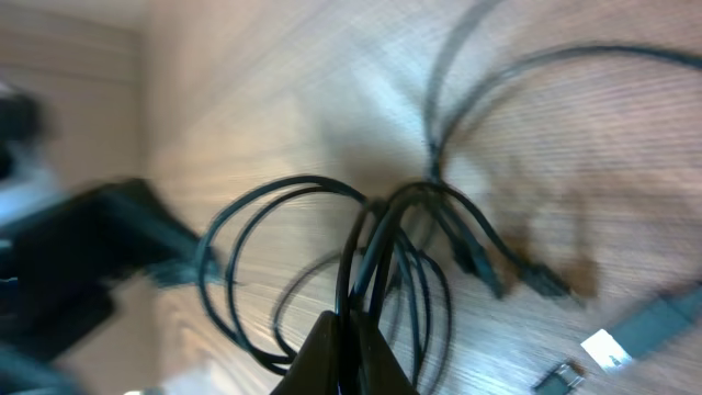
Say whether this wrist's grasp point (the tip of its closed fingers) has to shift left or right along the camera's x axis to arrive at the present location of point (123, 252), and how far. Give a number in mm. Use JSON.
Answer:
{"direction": "left", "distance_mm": 124}

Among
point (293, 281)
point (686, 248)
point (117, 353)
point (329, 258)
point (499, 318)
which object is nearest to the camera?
point (686, 248)

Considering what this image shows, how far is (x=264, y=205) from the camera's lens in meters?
0.366

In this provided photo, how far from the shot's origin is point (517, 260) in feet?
0.578

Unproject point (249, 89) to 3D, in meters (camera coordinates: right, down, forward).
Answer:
(-0.104, -0.114, 0.377)

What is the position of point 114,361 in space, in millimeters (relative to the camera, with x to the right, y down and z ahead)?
(-491, 348, 742)

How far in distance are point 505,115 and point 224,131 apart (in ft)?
1.130

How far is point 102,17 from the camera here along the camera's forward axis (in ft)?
2.332

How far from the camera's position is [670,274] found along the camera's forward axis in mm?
133

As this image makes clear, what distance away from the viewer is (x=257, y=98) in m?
0.366

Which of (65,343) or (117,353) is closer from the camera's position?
(65,343)

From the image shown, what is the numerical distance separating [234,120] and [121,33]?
565mm

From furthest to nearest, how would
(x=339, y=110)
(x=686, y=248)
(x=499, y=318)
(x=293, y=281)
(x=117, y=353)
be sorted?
1. (x=117, y=353)
2. (x=293, y=281)
3. (x=339, y=110)
4. (x=499, y=318)
5. (x=686, y=248)

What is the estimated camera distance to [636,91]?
137mm

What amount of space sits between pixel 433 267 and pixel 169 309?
0.643m

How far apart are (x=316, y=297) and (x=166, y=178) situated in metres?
0.465

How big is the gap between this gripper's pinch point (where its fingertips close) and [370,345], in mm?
24

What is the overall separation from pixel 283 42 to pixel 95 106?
62.2 cm

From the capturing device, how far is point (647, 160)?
13.6 cm

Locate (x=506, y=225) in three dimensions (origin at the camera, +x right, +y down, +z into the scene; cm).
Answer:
(8.0, 1.5, 17.9)

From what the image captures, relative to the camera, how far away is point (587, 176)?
151 mm

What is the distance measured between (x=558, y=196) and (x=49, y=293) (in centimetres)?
24.3

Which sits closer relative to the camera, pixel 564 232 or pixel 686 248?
pixel 686 248

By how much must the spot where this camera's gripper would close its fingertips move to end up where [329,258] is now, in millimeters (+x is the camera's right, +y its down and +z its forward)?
(-14, 16, 197)

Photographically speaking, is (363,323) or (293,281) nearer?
(363,323)

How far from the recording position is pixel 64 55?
27.67 inches

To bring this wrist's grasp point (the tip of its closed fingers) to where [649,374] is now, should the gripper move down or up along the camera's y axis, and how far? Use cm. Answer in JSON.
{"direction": "down", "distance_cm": 3.6}
